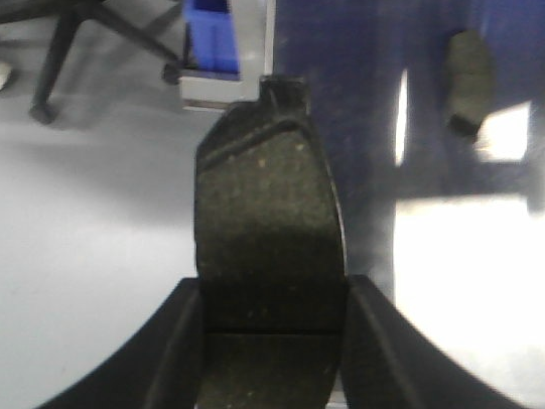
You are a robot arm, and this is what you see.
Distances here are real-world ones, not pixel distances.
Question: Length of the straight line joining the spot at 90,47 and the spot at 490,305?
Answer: 54.3 inches.

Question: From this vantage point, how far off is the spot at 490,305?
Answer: 14.2 inches.

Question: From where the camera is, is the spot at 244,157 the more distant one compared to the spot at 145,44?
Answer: Nope.

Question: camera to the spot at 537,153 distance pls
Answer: 16.0 inches.

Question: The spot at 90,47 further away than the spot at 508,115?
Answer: Yep.

